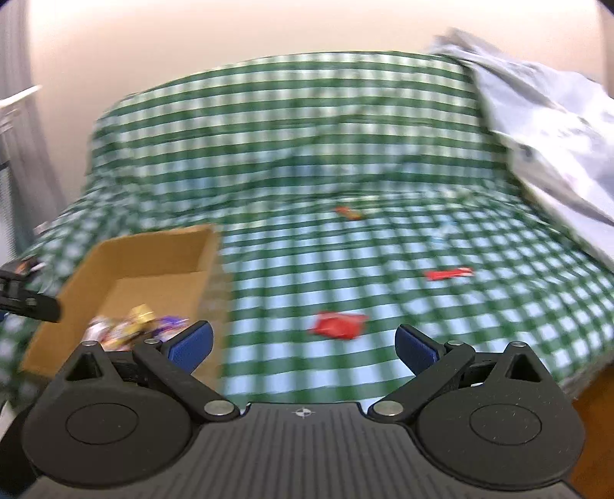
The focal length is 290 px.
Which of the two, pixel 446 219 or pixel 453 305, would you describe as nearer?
pixel 453 305

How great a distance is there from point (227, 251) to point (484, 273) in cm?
56.6

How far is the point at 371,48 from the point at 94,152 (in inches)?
37.13

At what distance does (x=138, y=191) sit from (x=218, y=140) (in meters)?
0.28

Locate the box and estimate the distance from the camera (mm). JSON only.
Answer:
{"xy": [154, 250], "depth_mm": 521}

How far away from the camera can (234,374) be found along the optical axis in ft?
1.27

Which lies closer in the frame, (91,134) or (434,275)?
(434,275)

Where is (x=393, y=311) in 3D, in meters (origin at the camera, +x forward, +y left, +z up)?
(0.455, -0.147, -0.091)

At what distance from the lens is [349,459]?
42 millimetres

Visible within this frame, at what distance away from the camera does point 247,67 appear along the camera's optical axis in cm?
64.4

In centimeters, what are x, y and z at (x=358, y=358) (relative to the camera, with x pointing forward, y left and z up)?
(39.1, -7.8, -14.6)

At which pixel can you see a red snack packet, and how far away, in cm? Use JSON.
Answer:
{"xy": [338, 325], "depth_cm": 43.6}

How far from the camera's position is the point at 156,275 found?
21.78 inches

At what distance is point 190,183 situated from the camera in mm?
746

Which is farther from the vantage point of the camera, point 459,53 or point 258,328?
point 459,53

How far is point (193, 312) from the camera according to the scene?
0.33 m

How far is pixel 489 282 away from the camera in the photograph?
0.47 m

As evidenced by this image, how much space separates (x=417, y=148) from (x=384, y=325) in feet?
1.80

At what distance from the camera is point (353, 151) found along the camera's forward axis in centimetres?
73.1
